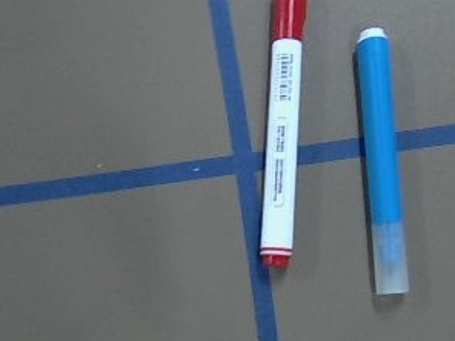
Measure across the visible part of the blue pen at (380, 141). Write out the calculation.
Actual size ≈ 13.2 cm
Edge pixels: (371, 28), (392, 293)
Size in pixels = √((392 - 371)² + (293 - 28)²) = 266 px
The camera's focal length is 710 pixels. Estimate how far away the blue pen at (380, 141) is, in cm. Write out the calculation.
Distance from the camera = focal length · actual size / size in pixels = 710 · 13.2 / 266 = 35.2 cm
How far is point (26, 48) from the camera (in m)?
0.37
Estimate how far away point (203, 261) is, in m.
0.36
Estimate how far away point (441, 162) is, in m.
0.36
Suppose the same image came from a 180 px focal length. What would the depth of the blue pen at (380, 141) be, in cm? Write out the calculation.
Distance from the camera = focal length · actual size / size in pixels = 180 · 13.2 / 266 = 8.9 cm
